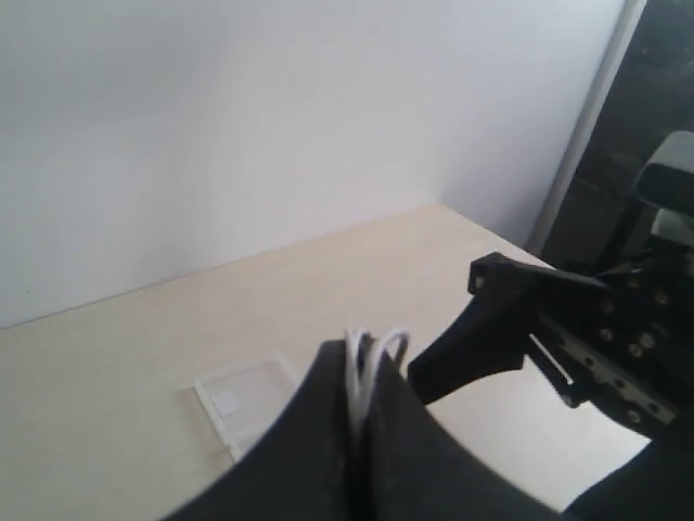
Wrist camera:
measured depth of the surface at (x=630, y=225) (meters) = 2.307
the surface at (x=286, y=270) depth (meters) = 0.850
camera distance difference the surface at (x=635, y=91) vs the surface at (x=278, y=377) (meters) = 1.923
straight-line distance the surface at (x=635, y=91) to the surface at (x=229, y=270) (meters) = 2.466
